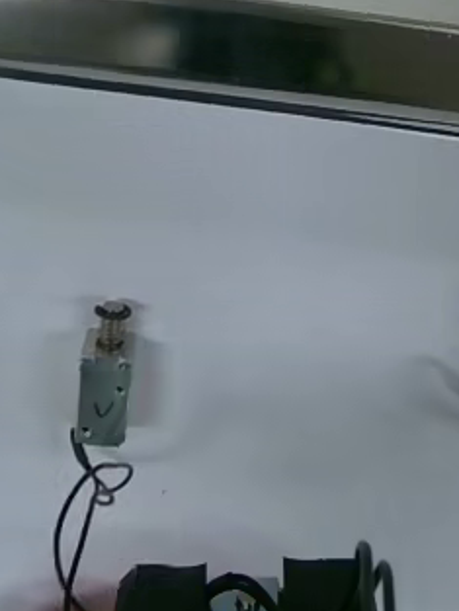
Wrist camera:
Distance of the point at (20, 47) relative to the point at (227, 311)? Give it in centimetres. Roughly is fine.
around 7 centimetres
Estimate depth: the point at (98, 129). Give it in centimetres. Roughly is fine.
around 14 centimetres
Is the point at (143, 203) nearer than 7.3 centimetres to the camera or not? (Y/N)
N
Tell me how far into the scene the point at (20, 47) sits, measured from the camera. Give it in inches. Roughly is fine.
around 4 inches
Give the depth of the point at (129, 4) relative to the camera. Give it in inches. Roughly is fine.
around 4 inches
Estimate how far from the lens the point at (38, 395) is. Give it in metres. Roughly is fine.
around 0.16 metres
